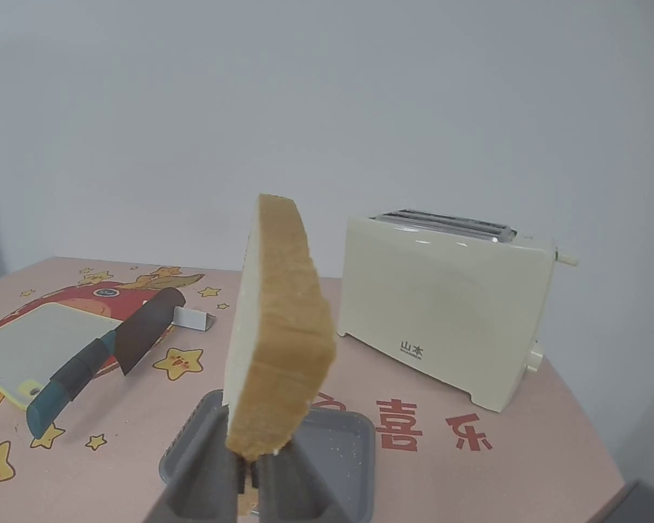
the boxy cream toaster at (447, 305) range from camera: 261 millimeters
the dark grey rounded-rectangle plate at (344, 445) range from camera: 205 millimeters
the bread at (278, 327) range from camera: 48 millimeters
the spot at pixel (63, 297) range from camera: 383 millimeters
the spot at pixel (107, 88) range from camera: 449 millimeters
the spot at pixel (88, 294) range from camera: 408 millimeters
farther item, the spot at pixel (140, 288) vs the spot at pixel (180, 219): The spot at pixel (180, 219)
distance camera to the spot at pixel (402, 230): 279 millimeters
